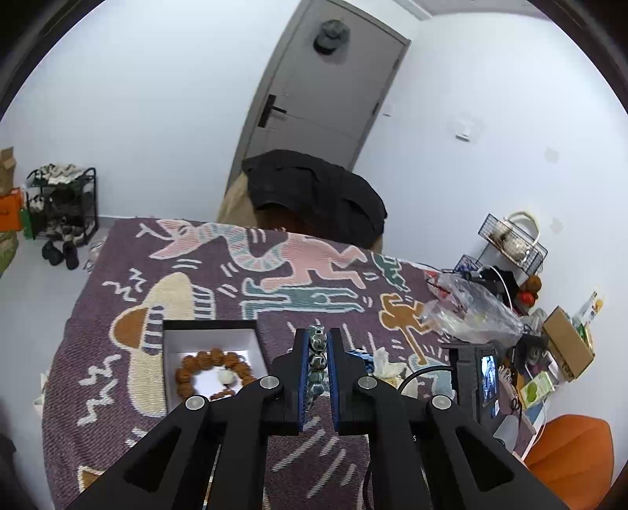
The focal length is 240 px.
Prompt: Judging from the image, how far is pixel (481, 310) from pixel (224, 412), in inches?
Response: That's roughly 23.9 inches.

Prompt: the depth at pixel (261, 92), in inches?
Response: Looks like 46.5 inches.

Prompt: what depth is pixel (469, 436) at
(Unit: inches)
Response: About 1.9 inches.

